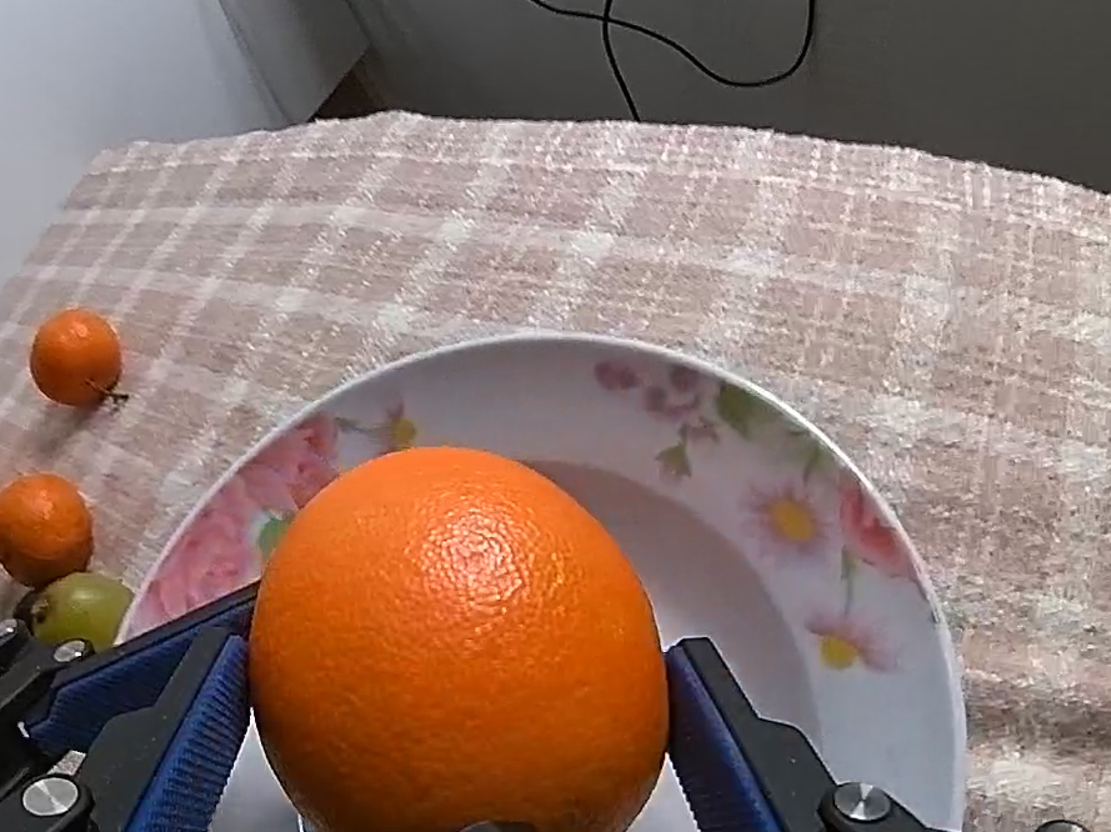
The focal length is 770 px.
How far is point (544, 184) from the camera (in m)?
0.240
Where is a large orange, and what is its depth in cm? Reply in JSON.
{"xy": [455, 621], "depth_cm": 9.4}
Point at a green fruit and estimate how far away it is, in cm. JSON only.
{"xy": [83, 607], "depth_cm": 19.9}
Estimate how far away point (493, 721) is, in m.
0.090
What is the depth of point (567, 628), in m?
0.097
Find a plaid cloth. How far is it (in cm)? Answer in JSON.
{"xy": [1067, 359], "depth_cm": 14.0}
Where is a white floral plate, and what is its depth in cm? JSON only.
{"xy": [881, 536], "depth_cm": 11.4}
